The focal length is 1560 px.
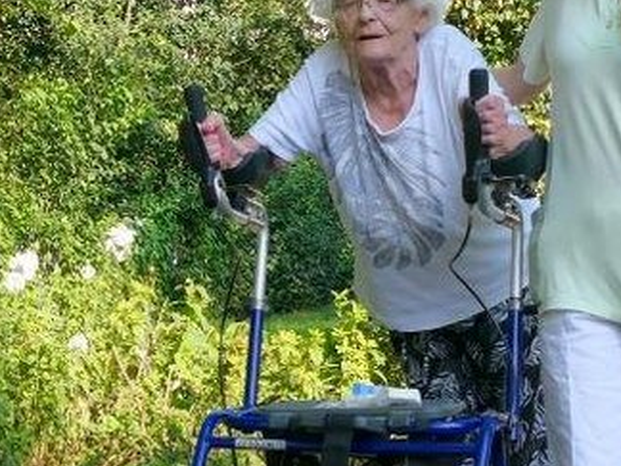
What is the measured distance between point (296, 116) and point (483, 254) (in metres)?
0.62

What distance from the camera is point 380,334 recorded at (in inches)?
295

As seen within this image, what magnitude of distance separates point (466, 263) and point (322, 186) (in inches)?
621

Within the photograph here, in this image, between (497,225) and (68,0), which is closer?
(497,225)

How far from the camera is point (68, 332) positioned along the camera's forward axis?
642 centimetres

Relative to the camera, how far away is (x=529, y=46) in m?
3.95

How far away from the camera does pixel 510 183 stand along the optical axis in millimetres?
3668

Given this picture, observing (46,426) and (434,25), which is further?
(46,426)

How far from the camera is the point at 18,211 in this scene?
42.8 ft

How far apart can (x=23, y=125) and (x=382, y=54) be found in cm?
1154

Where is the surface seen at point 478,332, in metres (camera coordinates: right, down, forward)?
(0.45, 0.27, 4.23)

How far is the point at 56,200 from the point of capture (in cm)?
1543

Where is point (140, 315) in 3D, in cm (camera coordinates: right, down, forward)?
(-71, 35, 656)

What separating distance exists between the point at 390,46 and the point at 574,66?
0.49 meters

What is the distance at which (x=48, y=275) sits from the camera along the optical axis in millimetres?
8641

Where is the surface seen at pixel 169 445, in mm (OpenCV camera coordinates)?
(-516, 781, 5702)

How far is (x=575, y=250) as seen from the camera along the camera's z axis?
3.63 m

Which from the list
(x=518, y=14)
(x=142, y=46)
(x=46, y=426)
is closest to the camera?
(x=46, y=426)

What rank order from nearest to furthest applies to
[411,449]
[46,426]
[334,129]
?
[411,449]
[334,129]
[46,426]

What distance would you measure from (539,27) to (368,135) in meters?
0.51

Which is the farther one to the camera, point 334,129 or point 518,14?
point 518,14

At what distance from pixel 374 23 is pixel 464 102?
0.34 m

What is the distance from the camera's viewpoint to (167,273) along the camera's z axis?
15.7 metres
